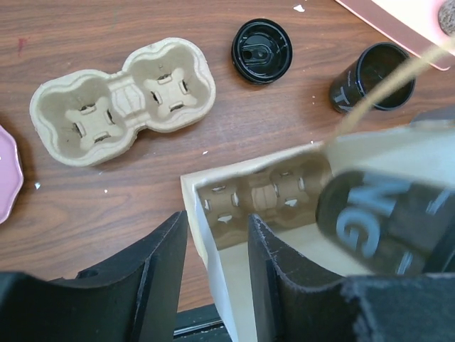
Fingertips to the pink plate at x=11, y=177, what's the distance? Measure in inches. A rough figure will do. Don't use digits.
Thirteen inches
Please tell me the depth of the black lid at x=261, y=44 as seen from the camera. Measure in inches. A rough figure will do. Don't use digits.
Sixteen inches
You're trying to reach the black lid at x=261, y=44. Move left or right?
Right
